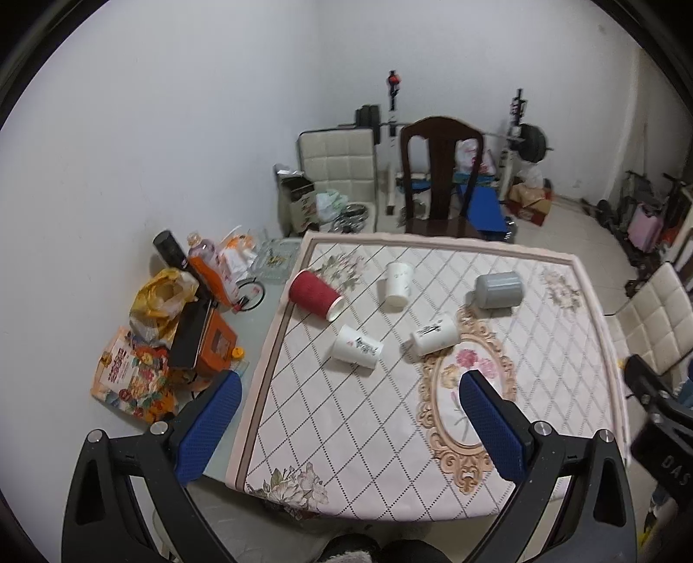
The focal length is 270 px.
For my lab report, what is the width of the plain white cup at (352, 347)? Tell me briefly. Just about 6.2 cm.
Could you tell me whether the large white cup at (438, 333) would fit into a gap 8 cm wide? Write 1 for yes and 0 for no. 1
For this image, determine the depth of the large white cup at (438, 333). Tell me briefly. Its depth is about 48.7 cm.
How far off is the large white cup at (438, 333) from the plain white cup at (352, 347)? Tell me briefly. That's roughly 16.8 cm.
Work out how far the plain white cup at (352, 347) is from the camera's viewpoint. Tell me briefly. I'd estimate 48.9 cm.
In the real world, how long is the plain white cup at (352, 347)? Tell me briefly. Probably 8.8 cm.
